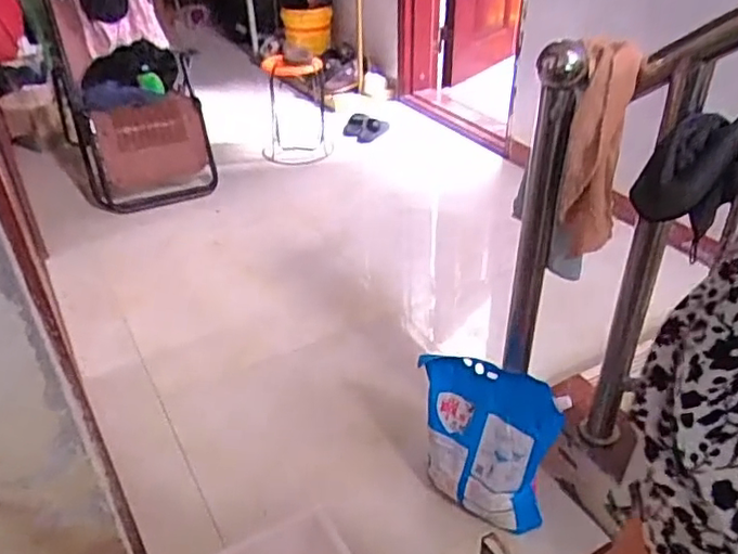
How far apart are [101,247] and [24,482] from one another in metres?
1.751

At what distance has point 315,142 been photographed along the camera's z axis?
2766 mm

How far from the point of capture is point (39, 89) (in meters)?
2.535

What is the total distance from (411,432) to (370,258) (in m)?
1.041

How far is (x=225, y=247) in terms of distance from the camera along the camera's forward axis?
2.313 metres

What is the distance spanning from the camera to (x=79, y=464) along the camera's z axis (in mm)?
553

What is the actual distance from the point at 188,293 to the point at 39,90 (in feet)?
3.600

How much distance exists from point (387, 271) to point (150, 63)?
3.973ft

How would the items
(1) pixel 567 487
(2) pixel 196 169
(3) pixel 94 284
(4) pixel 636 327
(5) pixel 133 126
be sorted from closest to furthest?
(4) pixel 636 327
(1) pixel 567 487
(3) pixel 94 284
(5) pixel 133 126
(2) pixel 196 169

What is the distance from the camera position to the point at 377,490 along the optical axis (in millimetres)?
1510

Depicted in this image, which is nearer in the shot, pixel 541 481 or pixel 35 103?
pixel 541 481

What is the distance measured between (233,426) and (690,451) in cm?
144.0

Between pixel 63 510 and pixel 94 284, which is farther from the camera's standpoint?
pixel 94 284

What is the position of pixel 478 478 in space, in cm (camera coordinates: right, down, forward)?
(23.0, 42.3, 135.7)

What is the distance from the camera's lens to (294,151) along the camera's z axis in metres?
2.774

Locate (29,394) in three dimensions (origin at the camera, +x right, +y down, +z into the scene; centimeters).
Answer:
(-25.9, 9.0, 50.1)

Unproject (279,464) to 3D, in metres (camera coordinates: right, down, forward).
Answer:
(-0.213, 0.444, 1.540)

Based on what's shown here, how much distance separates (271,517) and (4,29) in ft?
6.191

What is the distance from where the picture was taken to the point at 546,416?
4.174 feet

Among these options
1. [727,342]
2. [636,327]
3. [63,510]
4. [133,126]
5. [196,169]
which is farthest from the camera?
[196,169]

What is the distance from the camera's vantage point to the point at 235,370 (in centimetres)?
188.1

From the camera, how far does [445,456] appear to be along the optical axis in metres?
1.410

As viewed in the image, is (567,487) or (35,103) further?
(35,103)
